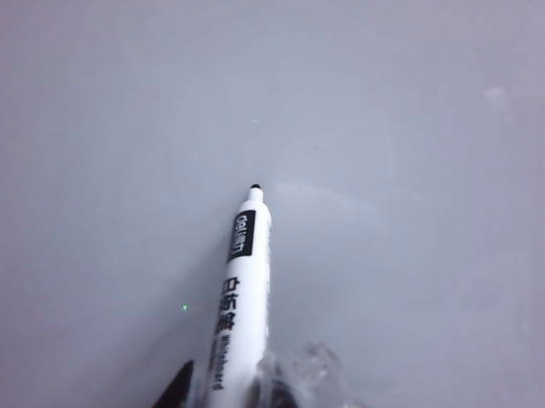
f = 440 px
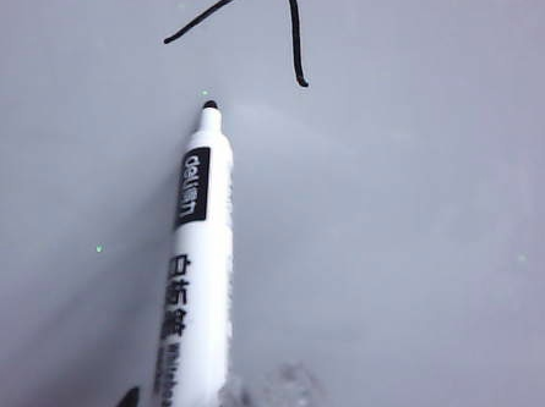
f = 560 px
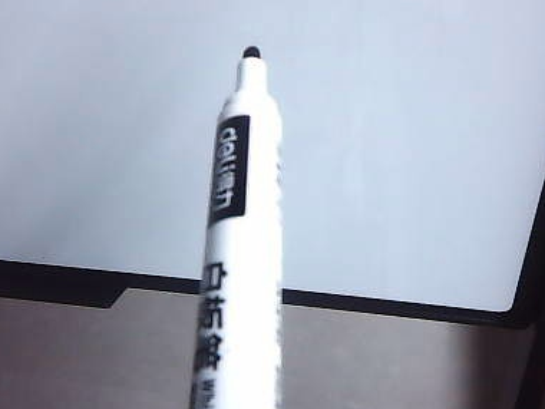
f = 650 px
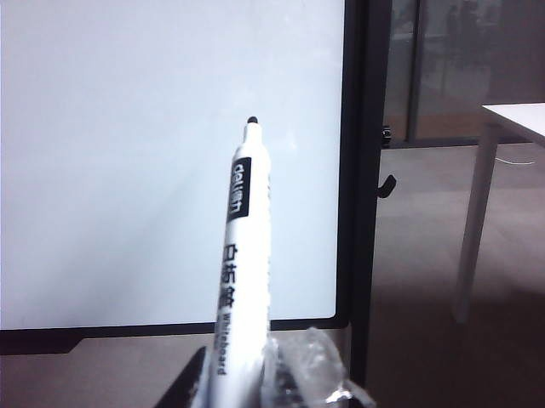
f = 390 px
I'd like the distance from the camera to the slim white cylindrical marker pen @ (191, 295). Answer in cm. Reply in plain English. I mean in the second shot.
The distance between the camera and the slim white cylindrical marker pen @ (191, 295) comes out to 11.5 centimetres.
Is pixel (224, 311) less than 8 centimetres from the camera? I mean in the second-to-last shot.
Nope.
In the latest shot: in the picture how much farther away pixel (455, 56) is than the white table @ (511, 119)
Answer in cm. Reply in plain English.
Measured from the camera, pixel (455, 56) sits behind the white table @ (511, 119) by 183.7 centimetres.
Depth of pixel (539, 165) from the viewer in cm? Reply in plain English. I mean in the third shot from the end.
Pixel (539, 165) has a depth from the camera of 16.2 centimetres.
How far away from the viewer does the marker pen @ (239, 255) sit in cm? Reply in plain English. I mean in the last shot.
The z-distance from the camera to the marker pen @ (239, 255) is 11.4 centimetres.
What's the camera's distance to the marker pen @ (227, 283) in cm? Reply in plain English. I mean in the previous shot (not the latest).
The z-distance from the camera to the marker pen @ (227, 283) is 11.6 centimetres.
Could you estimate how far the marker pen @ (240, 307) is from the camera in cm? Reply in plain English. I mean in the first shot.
From where the picture was taken, the marker pen @ (240, 307) is about 12.0 centimetres away.
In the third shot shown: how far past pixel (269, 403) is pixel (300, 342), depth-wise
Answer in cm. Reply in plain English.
Depth-wise, pixel (300, 342) exceeds pixel (269, 403) by 138.5 centimetres.
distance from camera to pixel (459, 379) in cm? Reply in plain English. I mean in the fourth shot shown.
Seen from the camera, pixel (459, 379) lies at a depth of 116.7 centimetres.
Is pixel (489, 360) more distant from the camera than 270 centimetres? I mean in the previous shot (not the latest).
Nope.
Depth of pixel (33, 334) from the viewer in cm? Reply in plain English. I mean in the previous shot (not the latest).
From where the picture was taken, pixel (33, 334) is about 154.8 centimetres away.
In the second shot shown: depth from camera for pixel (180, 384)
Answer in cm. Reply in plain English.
From where the picture was taken, pixel (180, 384) is about 10.3 centimetres away.
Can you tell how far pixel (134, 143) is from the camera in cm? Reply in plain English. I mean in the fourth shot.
The depth of pixel (134, 143) is 38.1 centimetres.
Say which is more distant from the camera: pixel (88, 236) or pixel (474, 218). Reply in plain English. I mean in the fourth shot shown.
Of pixel (88, 236) and pixel (474, 218), the one sitting further away is pixel (474, 218).
